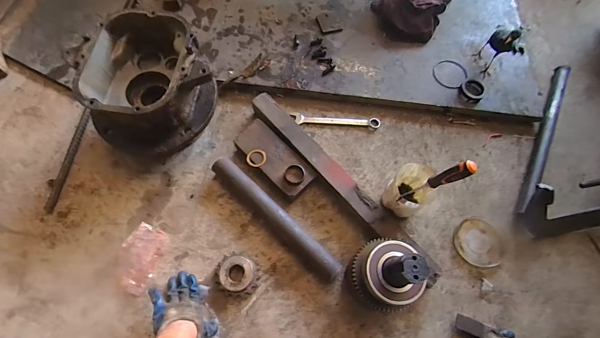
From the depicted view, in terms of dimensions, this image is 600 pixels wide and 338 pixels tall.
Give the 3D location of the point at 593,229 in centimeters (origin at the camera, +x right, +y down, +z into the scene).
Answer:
(72.3, 14.8, 71.5)

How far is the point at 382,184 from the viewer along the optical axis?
757mm

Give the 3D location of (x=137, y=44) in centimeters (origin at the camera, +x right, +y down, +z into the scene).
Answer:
(-41.6, -31.8, 74.4)

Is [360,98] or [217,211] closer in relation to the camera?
[217,211]

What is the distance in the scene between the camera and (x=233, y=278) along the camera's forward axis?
0.653m

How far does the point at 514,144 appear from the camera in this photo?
2.697ft

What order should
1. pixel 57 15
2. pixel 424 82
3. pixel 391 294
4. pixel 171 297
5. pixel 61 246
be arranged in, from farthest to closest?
pixel 57 15 > pixel 424 82 > pixel 61 246 > pixel 171 297 > pixel 391 294

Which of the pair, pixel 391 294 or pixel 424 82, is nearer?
pixel 391 294

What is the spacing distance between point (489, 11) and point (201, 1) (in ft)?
3.148

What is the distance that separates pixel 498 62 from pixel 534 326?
0.716 m

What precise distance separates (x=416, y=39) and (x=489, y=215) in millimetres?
563

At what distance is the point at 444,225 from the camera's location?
2.341 ft

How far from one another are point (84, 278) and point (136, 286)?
4.79 inches

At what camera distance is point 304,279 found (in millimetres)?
661

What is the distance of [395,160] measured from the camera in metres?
0.768

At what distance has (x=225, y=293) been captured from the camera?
63.7 centimetres

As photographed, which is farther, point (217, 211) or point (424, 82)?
point (424, 82)

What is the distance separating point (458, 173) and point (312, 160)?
0.315m

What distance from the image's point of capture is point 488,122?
2.757 ft

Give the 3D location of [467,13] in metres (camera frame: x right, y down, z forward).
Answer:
(0.558, -0.520, 0.970)

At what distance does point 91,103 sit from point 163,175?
22.6 centimetres

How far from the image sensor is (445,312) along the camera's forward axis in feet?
2.076

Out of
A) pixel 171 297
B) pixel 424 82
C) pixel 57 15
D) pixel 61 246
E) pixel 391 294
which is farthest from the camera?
pixel 57 15
